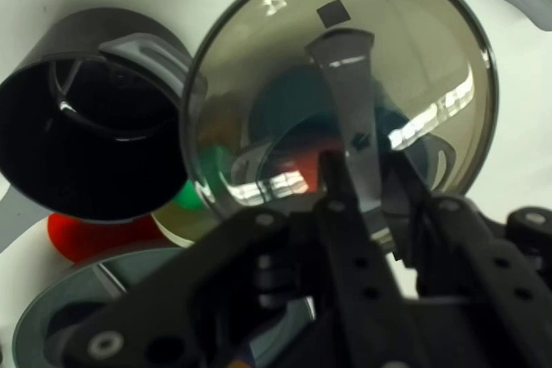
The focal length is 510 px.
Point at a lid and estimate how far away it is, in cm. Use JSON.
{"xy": [345, 55], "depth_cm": 16.8}
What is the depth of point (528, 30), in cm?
38.2
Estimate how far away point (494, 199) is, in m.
0.465
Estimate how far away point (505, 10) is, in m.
0.371
